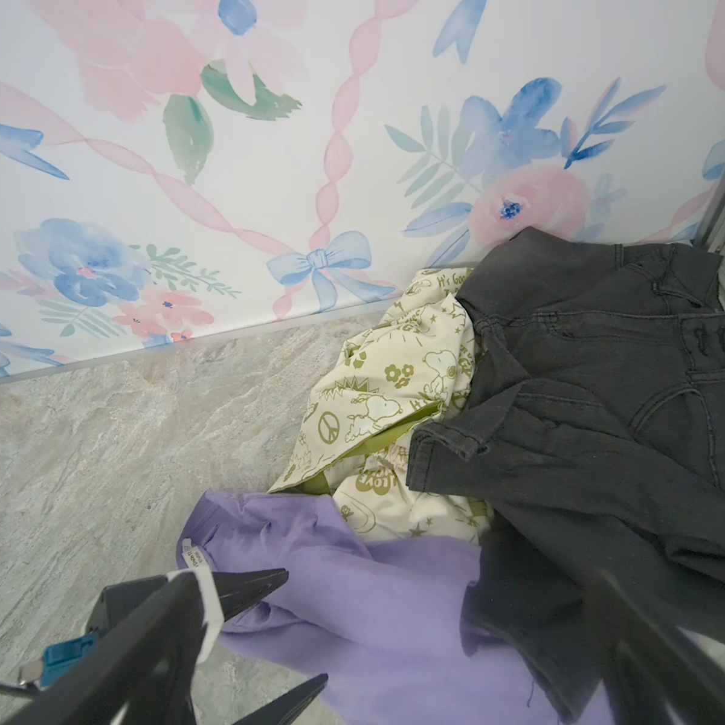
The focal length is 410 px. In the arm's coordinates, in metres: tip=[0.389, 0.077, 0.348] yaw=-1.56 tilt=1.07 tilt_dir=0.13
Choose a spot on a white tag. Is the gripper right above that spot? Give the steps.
White tag: at (188, 550)
Where the gripper would land: (462, 632)
Error right in the image ≈ -0.300 m
Error up in the image ≈ 0.082 m
Image right, in the arm's axes = (cos(yaw), sin(yaw)) = (cos(-1.56), sin(-1.56)) = (0.011, -1.000)
Image up, in the arm's axes = (-sin(yaw), cos(yaw)) = (1.000, 0.011)
Move = error right * image right + error up * image up = -0.300 * (0.011, -1.000) + 0.082 * (1.000, 0.011) = (0.079, 0.301) m
Goal = tip + move = (0.389, 0.077) + (0.079, 0.301) = (0.468, 0.378) m
Length of the move = sqrt(0.079^2 + 0.301^2) = 0.311 m
Lined up (within 0.02 m)? 0.311 >= 0.02, so no
